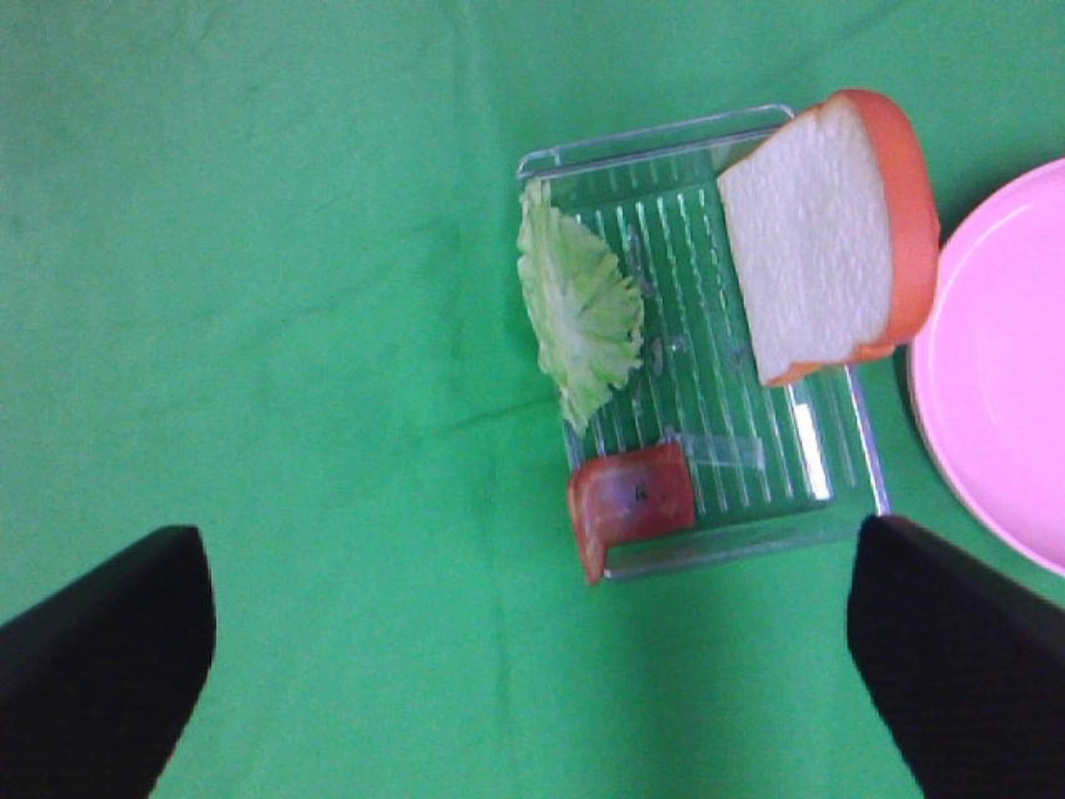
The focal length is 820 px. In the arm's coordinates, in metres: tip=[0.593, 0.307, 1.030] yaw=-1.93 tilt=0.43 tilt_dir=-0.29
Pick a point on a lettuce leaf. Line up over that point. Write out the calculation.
Lettuce leaf: at (581, 325)
Spot straight below the gripper: (536, 466)
Error right in the image ~ 0.023 m
Error up in the image ~ 0.070 m
Image right, in the arm's axes = (cos(yaw), sin(yaw)) = (cos(-1.93), sin(-1.93)) = (-0.352, -0.936)
Image up, in the arm's axes = (-sin(yaw), cos(yaw)) = (0.936, -0.352)
Move = error right * image right + error up * image up = 0.023 * (-0.352, -0.936) + 0.070 * (0.936, -0.352) = (0.057, -0.046) m
Goal = tip + move = (0.593, 0.307) + (0.057, -0.046) = (0.650, 0.261) m
Distance to move = sqrt(0.057**2 + (-0.046)**2) = 0.073 m
Lined up already (within 0.02 m)? 0.073 >= 0.02, so no
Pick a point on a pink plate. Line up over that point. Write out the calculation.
Pink plate: at (1015, 383)
Spot straight below the gripper: (536, 466)
Error right in the image ~ 0.234 m
Error up in the image ~ 0.044 m
Image right, in the arm's axes = (cos(yaw), sin(yaw)) = (cos(-1.93), sin(-1.93)) = (-0.352, -0.936)
Image up, in the arm's axes = (-sin(yaw), cos(yaw)) = (0.936, -0.352)
Move = error right * image right + error up * image up = 0.234 * (-0.352, -0.936) + 0.044 * (0.936, -0.352) = (-0.041, -0.235) m
Goal = tip + move = (0.593, 0.307) + (-0.041, -0.235) = (0.552, 0.072) m
Distance to move = sqrt((-0.041)**2 + (-0.235)**2) = 0.239 m
Lined up already (within 0.02 m)? 0.239 >= 0.02, so no
